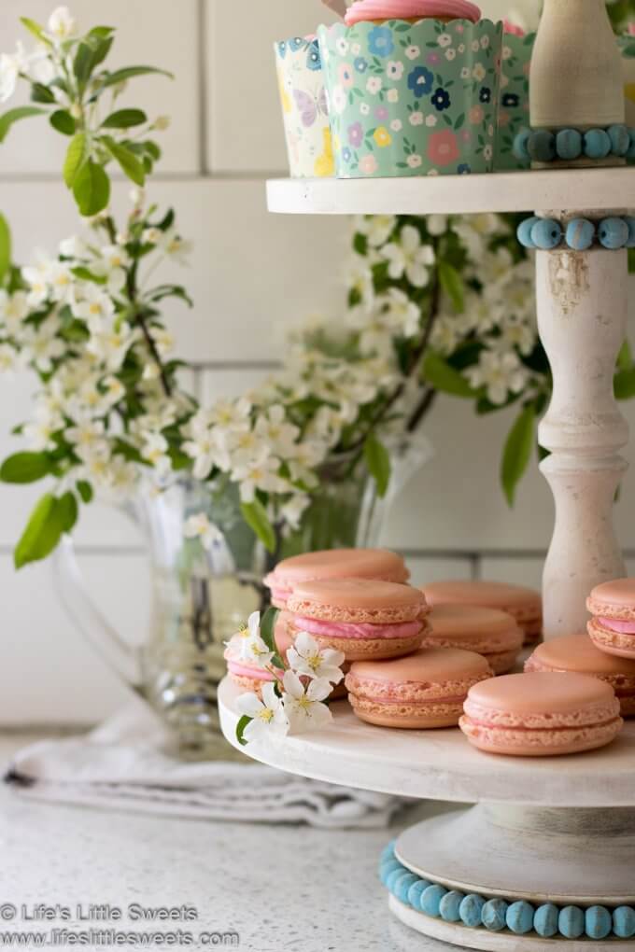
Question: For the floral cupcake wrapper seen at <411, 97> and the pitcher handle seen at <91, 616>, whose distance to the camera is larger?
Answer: the pitcher handle

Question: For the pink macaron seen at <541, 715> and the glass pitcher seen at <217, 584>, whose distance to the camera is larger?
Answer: the glass pitcher

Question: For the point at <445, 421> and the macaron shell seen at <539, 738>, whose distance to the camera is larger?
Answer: the point at <445, 421>

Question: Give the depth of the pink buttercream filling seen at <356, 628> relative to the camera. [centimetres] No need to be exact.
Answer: 71 cm

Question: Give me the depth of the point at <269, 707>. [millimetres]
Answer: 700 mm

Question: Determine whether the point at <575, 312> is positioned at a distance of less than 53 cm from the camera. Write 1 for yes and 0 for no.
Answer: 0

